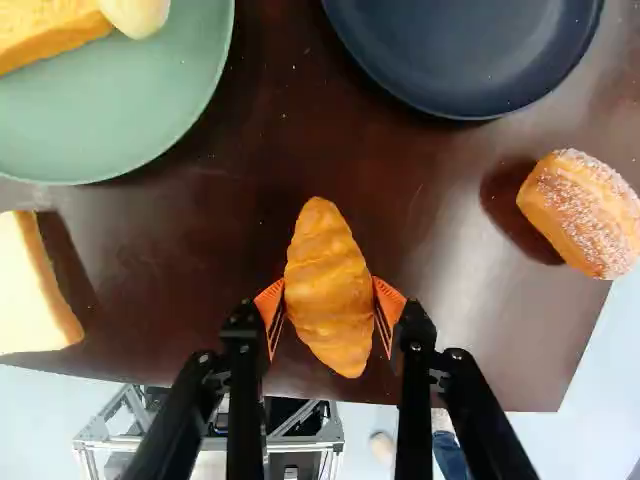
* **length of the croissant (m):** 0.127
* **required jaw opening for the croissant (m):** 0.061
* **the croissant vs the bare dark-blue plate farther:** bare dark-blue plate
